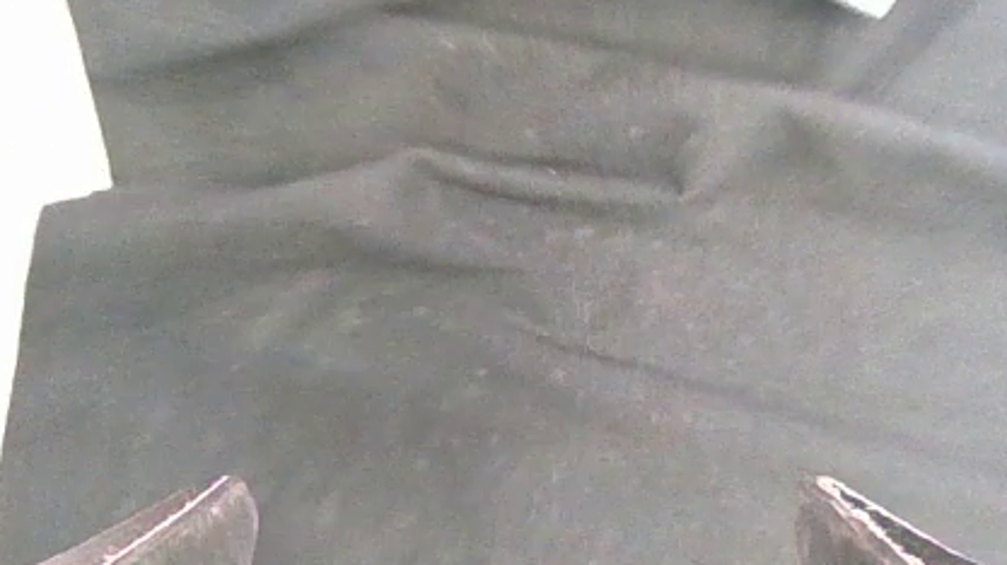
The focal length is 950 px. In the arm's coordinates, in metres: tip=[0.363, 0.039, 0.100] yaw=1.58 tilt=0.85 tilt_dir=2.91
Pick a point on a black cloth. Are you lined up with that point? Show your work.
Black cloth: at (580, 385)
Spot straight below the gripper: (439, 432)
Error right in the picture ≈ 0.036 m
Error up in the picture ≈ 0.012 m
Picture right, in the arm's axes = (cos(yaw), sin(yaw)) = (cos(1.58), sin(1.58)) = (-0.009, 1.000)
Picture up, in the arm's axes = (-sin(yaw), cos(yaw)) = (-1.000, -0.009)
Move = error right * picture right + error up * picture up = 0.036 * (-0.009, 1.000) + 0.012 * (-1.000, -0.009) = (-0.012, 0.036) m
Goal = tip + move = (0.363, 0.039) + (-0.012, 0.036) = (0.351, 0.075) m
Distance to move = sqrt((-0.012)^2 + 0.036^2) = 0.038 m
Lined up (within 0.02 m)? 0.038 >= 0.02, so no
